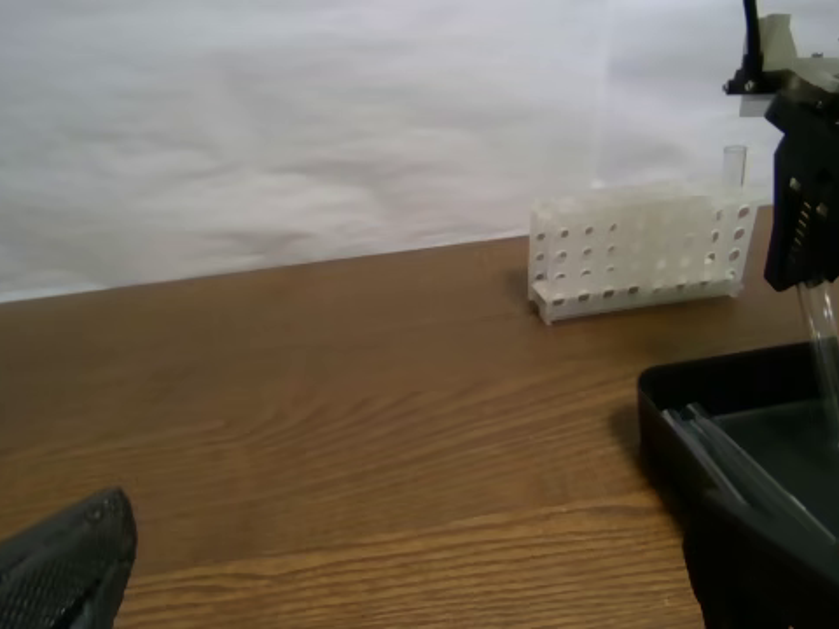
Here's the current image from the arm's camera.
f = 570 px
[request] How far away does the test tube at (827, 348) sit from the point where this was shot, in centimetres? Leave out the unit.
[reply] 32.6
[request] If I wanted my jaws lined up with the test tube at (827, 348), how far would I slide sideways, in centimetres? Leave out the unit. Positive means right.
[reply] 23.8
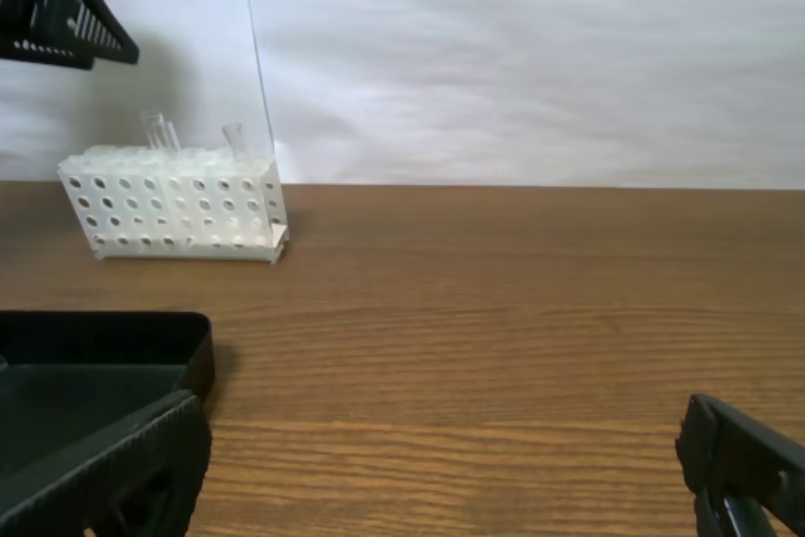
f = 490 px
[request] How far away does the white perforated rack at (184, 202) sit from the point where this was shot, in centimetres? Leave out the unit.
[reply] 43.9
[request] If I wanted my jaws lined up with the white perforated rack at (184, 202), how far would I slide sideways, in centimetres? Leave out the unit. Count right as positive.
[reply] -25.7
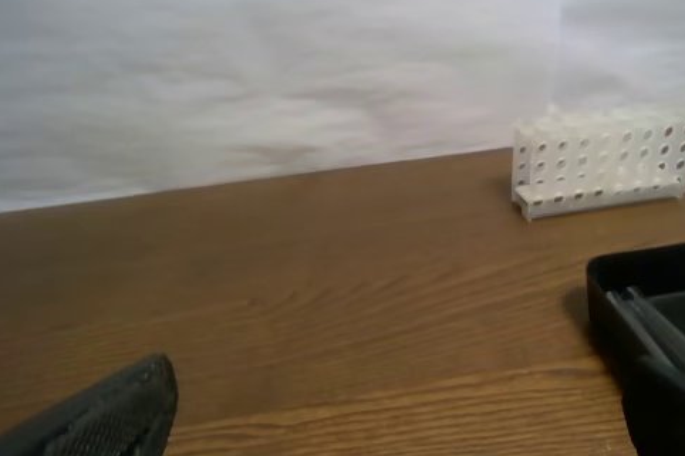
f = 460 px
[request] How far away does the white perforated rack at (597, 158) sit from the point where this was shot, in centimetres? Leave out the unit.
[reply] 46.5
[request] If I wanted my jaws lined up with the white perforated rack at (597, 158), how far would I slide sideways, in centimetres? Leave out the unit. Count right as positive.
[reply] 19.2
